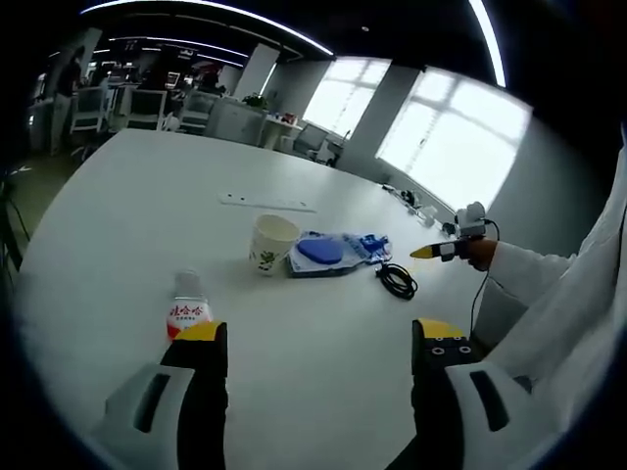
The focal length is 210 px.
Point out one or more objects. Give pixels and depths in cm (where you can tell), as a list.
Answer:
- white sleeve [529, 273]
- paper cup [271, 244]: 28.4 cm
- blue packets [328, 253]: 43.4 cm
- cable [396, 280]
- red-labelled bottle [189, 311]: 16.0 cm
- table [118, 196]

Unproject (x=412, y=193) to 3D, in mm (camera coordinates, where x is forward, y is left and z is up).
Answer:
(1719, -842, 356)

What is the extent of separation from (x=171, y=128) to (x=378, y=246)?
104.69 inches

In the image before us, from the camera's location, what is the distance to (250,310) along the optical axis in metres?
0.257

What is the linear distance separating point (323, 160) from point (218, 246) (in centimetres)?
309.6

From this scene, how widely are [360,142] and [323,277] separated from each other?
10.140ft

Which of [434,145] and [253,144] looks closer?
[253,144]

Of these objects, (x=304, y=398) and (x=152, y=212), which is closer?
(x=304, y=398)

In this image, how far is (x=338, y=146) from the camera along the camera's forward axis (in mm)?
2976

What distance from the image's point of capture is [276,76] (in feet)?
15.961

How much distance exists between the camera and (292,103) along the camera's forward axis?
4485 mm

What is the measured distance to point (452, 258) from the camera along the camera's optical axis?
1.284 feet

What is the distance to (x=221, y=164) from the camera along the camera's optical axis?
614mm

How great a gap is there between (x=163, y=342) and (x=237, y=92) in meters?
5.988

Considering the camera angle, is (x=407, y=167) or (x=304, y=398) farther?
(x=407, y=167)

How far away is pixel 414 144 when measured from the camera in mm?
2387

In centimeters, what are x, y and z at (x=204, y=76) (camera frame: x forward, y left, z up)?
(368.9, 311.0, 418.3)

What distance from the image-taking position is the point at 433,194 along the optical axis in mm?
2223
